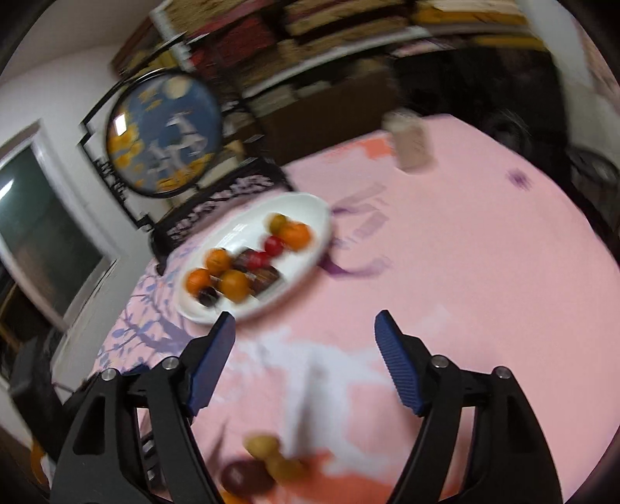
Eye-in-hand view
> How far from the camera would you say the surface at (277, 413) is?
16.6 cm
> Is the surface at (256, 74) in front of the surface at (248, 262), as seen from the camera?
No
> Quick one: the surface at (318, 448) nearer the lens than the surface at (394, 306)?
Yes
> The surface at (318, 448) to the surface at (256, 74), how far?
130.3 cm
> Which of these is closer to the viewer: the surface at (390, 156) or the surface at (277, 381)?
The surface at (277, 381)
